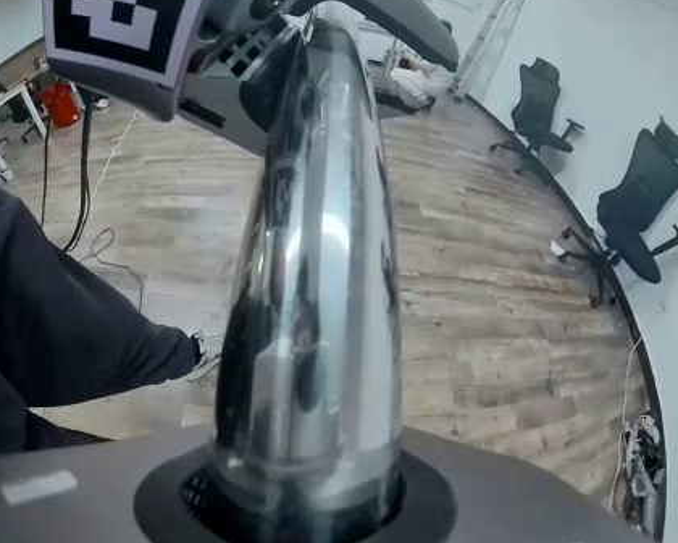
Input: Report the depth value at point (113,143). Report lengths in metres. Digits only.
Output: 1.394
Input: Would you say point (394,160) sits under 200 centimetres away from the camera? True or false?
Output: True.
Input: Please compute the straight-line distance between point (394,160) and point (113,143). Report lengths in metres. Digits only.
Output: 2.217
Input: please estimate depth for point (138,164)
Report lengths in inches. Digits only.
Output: 49.4
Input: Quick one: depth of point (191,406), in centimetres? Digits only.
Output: 62.1
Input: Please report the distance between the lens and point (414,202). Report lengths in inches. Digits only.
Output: 54.6
